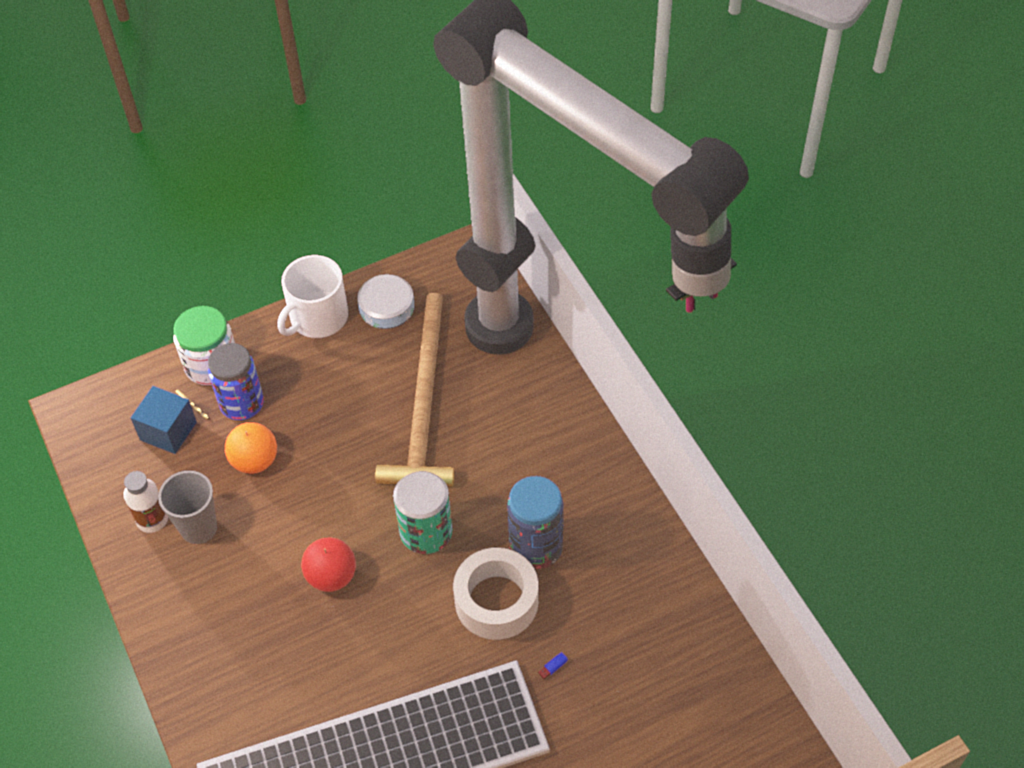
**Question:** Can the hand, opened 0.1 ft, get around the block? Return JSON.
**Answer:** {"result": false}

**Question:** the can at (x=386, y=301), width
Use feet. Return JSON.
**Answer:** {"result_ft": 0.3}

**Question:** Does the jar at (x=536, y=521) surpass 0.51 ft in width? Return JSON.
**Answer:** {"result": false}

**Question:** Compute the depth of the jar at (x=536, y=521) in camera coordinates. Use feet. Return JSON.
**Answer:** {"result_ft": 6.6}

**Question:** Tell me how far into the scene the hammer sits, measured from the camera. Use feet. Return JSON.
**Answer:** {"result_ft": 7.4}

